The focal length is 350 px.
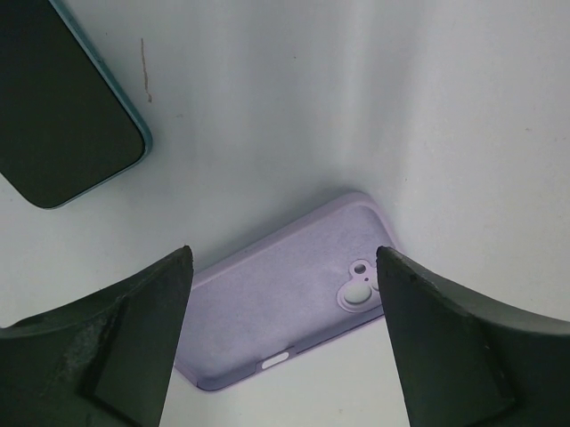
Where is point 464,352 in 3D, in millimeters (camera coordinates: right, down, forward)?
(39, 31, 76)

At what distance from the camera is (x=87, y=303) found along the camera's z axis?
8.8 cm

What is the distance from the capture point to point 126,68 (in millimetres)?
145

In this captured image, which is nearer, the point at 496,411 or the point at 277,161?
the point at 496,411

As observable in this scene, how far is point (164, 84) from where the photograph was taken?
0.484 feet

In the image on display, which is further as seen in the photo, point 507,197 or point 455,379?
point 507,197

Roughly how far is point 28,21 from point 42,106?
0.031m

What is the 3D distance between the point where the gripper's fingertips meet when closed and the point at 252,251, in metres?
0.036

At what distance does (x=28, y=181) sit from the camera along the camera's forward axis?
157mm

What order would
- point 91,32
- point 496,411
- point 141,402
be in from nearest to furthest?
point 496,411
point 141,402
point 91,32

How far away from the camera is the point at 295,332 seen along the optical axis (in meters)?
0.205

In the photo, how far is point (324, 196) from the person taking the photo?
0.170 m

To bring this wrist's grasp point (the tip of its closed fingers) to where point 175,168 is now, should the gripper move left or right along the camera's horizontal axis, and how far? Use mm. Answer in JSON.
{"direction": "left", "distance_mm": 51}

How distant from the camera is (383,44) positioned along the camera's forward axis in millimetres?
143

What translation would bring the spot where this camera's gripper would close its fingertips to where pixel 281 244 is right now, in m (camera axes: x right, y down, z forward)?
(-0.001, -0.001, 0.031)

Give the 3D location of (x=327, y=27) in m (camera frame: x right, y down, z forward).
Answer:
(0.016, -0.075, 0.140)

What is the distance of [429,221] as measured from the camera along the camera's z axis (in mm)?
177

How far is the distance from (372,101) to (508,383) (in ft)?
0.395

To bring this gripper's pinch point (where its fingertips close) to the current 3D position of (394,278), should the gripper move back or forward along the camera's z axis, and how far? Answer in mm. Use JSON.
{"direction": "back", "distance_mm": 25}

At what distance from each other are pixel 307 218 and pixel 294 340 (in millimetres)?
82

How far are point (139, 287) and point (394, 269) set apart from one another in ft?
0.282

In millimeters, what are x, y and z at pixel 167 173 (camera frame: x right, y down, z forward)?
(-57, -18, 164)

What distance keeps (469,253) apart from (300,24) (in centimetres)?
14.3

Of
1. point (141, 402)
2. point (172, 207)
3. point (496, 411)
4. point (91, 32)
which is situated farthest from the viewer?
point (172, 207)

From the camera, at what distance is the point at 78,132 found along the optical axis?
0.147 metres

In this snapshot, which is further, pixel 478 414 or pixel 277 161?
pixel 277 161

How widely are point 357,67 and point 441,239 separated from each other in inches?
3.86
